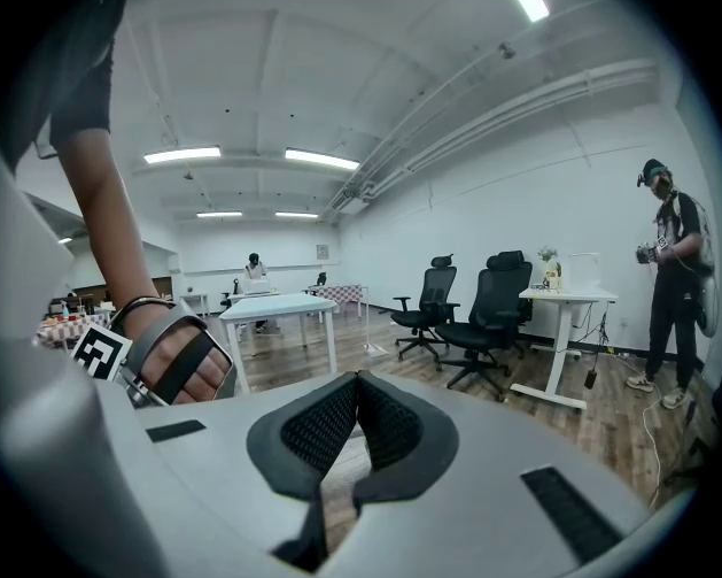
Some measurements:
- depth order point 273,294 vs point 257,305 - farther: Point 273,294.
- real distance point 295,203 to point 495,303: 5.30 metres.
- range point 422,354 to point 320,328: 2.02 metres.
- depth at point 247,254: 4.87 metres.
- point 320,328 depth (from camera): 3.23 metres.
- viewer distance to point 295,203: 4.66 metres.
- depth reading for point 495,303: 1.31 metres.
